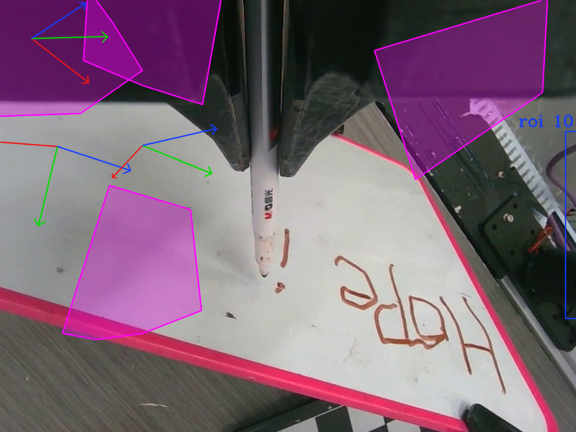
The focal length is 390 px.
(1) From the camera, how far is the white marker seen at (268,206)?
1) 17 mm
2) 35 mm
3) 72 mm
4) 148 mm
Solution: 4)
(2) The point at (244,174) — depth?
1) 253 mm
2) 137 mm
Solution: 1)
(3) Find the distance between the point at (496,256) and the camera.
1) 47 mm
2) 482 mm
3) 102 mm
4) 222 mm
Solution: 2)
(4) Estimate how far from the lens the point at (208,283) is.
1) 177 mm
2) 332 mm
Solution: 1)
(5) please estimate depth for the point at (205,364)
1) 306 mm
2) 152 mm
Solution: 2)
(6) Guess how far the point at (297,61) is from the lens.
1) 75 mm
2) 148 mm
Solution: 1)
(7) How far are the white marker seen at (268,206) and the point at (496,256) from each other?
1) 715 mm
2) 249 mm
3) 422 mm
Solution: 3)
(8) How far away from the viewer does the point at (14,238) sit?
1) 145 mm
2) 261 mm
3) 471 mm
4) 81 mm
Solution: 1)
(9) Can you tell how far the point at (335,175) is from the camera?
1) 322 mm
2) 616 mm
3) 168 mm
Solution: 1)
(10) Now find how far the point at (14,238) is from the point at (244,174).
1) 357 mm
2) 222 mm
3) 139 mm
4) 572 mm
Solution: 3)
